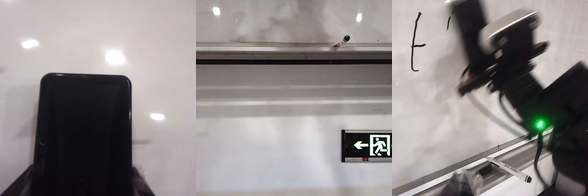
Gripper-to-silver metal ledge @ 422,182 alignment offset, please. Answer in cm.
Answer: left 10.8; down 26.6
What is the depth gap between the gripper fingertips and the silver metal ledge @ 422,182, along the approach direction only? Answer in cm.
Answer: 21.1
